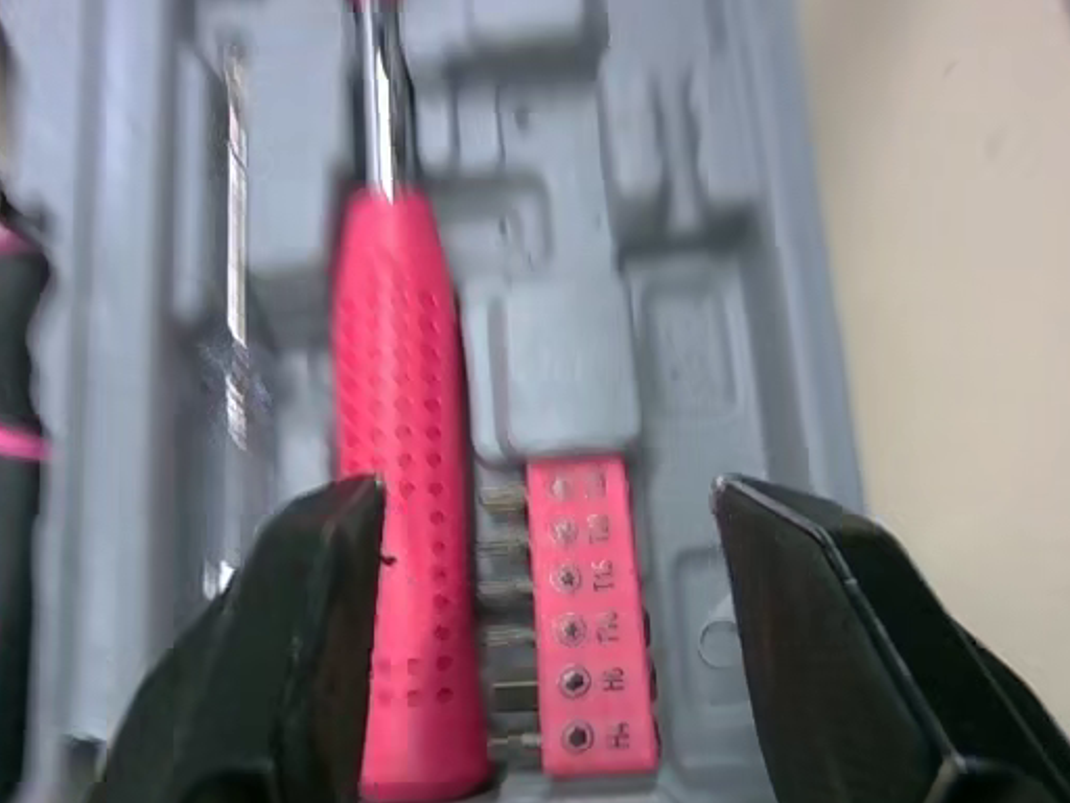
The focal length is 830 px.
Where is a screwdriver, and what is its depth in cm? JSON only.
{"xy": [393, 323], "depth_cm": 13.7}
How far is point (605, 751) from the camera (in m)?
0.119
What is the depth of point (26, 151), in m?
0.145
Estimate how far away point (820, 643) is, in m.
0.072
